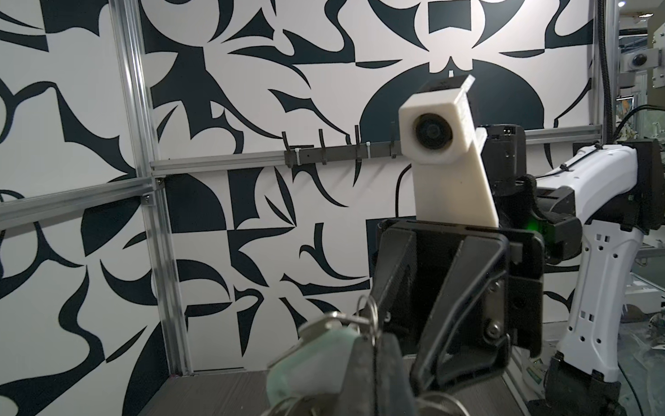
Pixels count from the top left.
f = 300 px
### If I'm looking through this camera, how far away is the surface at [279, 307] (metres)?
The camera is 0.772 m from the surface at [279, 307].

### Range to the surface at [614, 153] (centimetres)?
Roughly 32.6 cm.

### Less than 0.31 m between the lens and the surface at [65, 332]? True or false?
False.

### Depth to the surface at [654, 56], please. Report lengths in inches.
Estimated at 20.5 in.

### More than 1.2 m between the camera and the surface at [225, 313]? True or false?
False.

